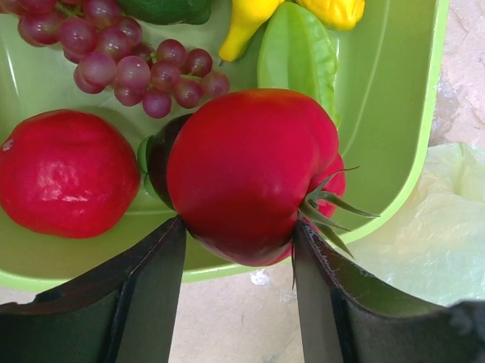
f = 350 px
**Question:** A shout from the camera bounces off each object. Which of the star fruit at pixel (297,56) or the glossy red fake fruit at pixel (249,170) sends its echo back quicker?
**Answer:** The glossy red fake fruit.

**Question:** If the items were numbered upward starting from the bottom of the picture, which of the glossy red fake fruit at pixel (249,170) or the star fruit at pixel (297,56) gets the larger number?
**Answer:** The star fruit.

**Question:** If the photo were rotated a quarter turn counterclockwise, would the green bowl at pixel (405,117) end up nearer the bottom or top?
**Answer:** Top.

